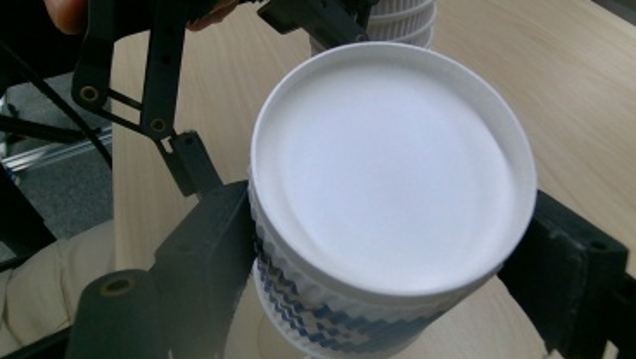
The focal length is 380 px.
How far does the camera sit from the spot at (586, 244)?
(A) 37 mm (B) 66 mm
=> B
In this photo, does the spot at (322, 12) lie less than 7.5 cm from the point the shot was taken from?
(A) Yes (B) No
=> B
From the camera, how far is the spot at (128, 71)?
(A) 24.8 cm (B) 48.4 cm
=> B
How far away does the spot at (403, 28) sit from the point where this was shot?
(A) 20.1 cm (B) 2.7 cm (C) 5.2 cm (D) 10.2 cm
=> A
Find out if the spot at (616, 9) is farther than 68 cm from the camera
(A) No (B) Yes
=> B
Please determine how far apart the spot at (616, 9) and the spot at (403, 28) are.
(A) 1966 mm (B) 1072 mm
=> A
